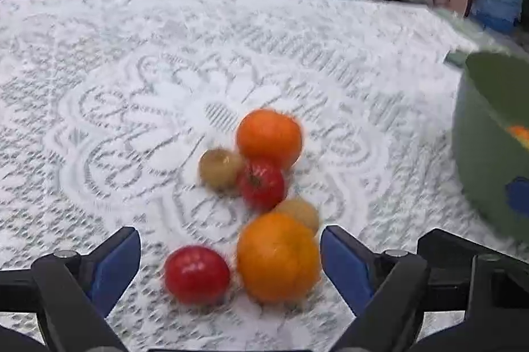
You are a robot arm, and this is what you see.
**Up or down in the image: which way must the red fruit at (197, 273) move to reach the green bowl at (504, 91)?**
up

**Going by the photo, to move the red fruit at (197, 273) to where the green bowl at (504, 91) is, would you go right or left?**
right

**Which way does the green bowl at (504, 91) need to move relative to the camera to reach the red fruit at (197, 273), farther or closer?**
closer

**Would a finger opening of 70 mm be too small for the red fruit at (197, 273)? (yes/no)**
no

